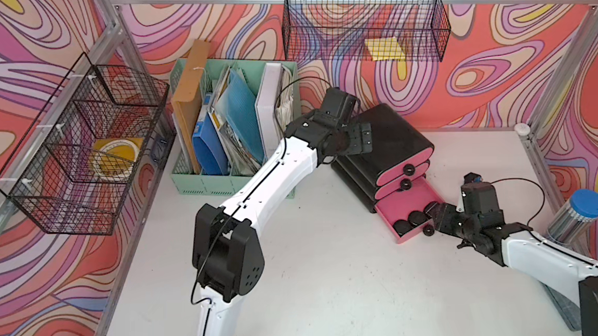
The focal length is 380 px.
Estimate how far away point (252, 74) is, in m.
1.04
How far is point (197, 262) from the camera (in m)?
0.57
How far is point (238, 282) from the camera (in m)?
0.54
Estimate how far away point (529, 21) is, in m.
0.99
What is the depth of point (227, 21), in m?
0.98
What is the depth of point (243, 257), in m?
0.52
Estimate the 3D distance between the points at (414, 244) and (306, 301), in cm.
30.8
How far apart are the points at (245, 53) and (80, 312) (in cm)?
74.3
